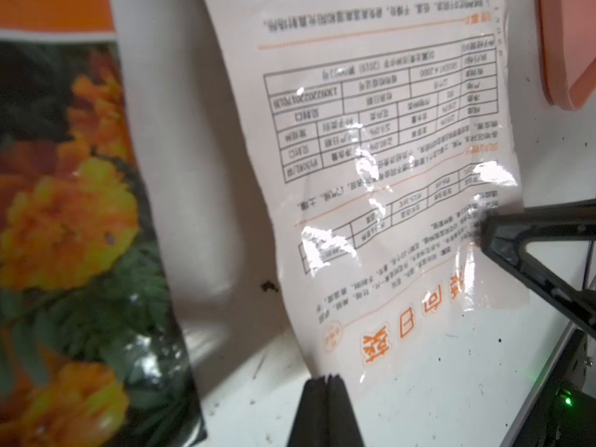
Query: Camera distance of the point at <424, 75>? Use a full sentence.
Result: The distance between the lens and the point at <424, 75> is 10.0 centimetres.
Query: Let me know the depth of the point at <154, 287>. Use a full sentence.
Result: The point at <154, 287> sits 8.6 centimetres from the camera.
Query: distance from camera to the point at <32, 312>? Use a full sentence.
Result: From the lens, the point at <32, 312> is about 7.4 centimetres away.
Query: Depth estimate for the point at <86, 360>, please. Use a full sentence.
Result: The camera is separated from the point at <86, 360> by 8.1 centimetres.
Query: At what distance from the camera does the point at <146, 172> appear? Use a full sentence.
Result: The depth of the point at <146, 172> is 7.9 centimetres.
Query: depth of the point at <120, 151>
Use a full sentence.
Result: The photo places the point at <120, 151> at a depth of 7.7 centimetres.
